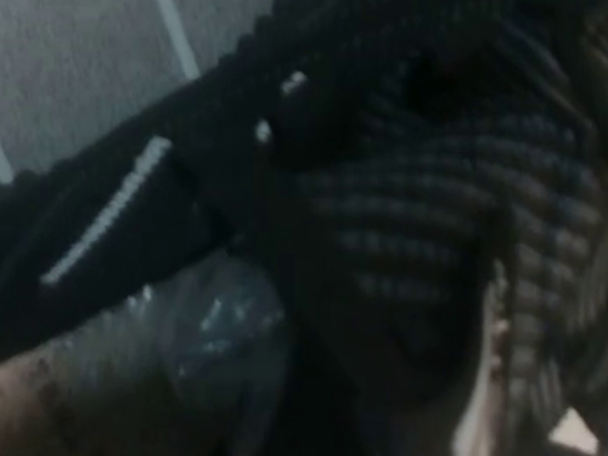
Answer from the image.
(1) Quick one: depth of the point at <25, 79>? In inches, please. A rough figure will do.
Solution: around 7 in
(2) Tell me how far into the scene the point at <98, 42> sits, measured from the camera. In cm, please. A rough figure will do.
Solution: around 18 cm
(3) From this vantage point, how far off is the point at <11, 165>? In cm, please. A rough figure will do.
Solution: around 18 cm
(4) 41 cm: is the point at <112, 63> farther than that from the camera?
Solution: no
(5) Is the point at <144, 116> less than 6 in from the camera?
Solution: no
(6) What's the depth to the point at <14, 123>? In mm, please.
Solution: around 182 mm
